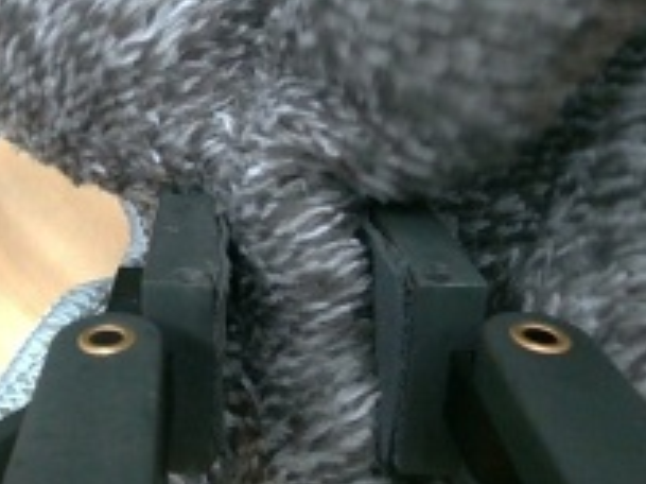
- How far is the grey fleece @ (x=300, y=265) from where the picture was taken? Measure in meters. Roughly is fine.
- around 0.09 meters
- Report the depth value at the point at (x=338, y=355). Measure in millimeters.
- around 89 millimeters
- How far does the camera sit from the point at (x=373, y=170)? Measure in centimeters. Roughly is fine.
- around 9 centimeters
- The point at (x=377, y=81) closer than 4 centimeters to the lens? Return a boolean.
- false
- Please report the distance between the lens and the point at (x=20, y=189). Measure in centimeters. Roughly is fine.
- around 22 centimeters
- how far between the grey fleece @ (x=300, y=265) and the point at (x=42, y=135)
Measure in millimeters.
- around 42 millimeters
